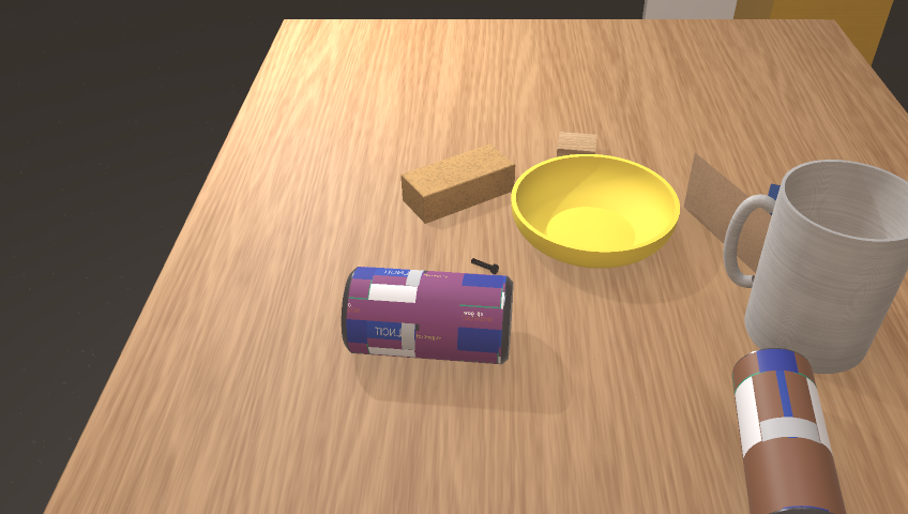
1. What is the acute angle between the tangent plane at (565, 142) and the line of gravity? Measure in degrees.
90
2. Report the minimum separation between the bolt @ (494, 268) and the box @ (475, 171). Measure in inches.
2.8
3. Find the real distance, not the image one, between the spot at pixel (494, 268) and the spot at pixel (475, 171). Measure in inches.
4.5
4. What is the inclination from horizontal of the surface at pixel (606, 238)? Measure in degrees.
0
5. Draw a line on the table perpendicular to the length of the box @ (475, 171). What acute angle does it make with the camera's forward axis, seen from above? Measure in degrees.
31
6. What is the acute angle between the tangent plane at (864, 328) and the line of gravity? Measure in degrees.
1
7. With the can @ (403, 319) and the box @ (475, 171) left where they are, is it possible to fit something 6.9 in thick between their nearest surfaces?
no
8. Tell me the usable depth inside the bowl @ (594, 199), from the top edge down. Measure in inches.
1.5
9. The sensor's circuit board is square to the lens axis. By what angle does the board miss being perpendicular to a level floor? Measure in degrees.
40
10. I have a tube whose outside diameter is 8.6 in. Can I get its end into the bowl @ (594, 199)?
no
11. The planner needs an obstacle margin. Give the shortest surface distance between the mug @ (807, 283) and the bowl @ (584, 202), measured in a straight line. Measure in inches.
2.1
